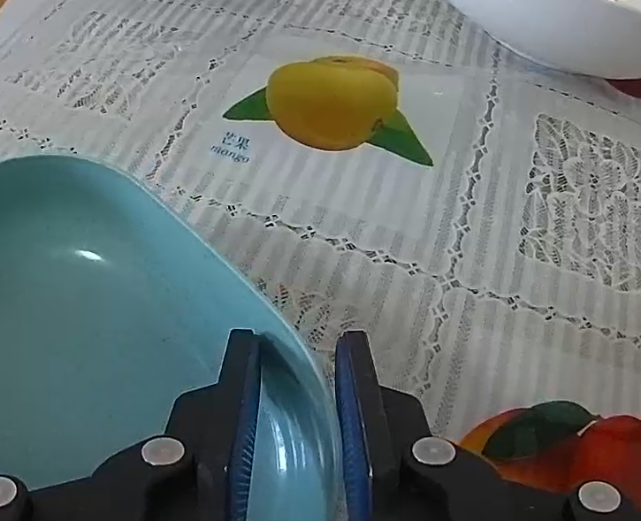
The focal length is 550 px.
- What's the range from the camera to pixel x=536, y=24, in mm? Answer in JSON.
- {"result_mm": 220}
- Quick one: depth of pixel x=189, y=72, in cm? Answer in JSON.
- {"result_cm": 24}
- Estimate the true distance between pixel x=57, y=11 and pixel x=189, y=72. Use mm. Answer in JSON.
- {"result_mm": 112}
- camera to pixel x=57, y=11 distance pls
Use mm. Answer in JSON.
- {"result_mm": 271}
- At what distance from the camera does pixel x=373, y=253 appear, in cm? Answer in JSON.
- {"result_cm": 20}
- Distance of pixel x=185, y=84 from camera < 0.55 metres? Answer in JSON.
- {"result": true}
